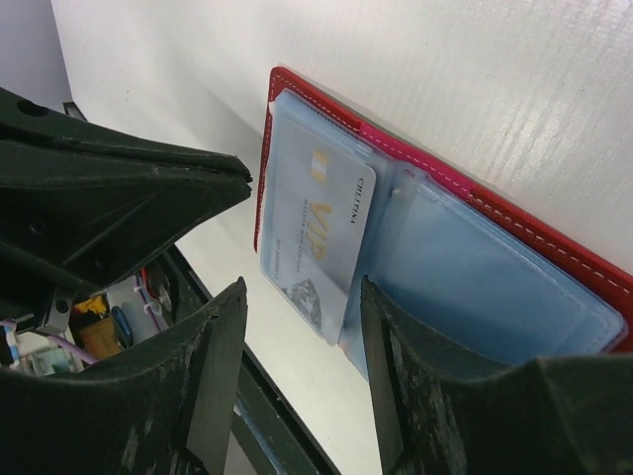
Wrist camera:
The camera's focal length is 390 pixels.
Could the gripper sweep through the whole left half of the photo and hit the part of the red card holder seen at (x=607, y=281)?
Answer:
No
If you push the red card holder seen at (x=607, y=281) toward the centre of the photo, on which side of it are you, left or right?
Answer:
Right
